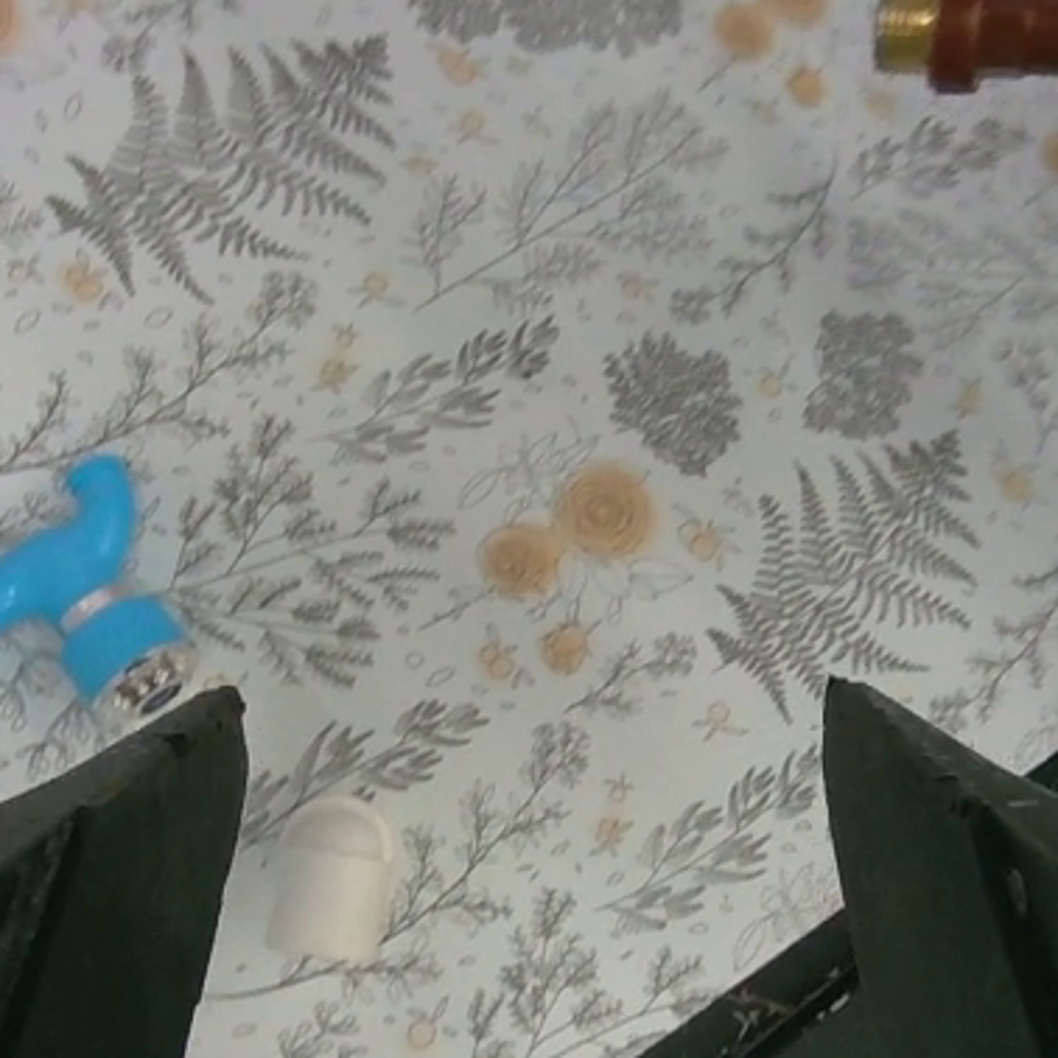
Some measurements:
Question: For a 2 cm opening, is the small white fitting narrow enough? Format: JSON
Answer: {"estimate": false}

